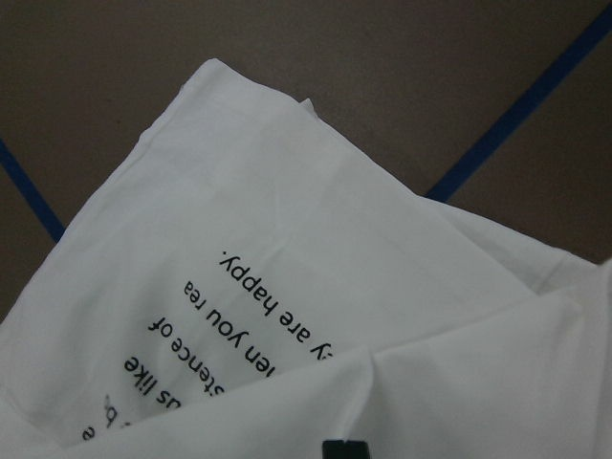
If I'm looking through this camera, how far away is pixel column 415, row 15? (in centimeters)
26.2 cm.
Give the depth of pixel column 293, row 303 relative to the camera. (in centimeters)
22.2 cm.
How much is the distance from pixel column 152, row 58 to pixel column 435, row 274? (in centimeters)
23.6 cm.
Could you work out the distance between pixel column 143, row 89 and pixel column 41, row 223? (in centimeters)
10.9 cm.
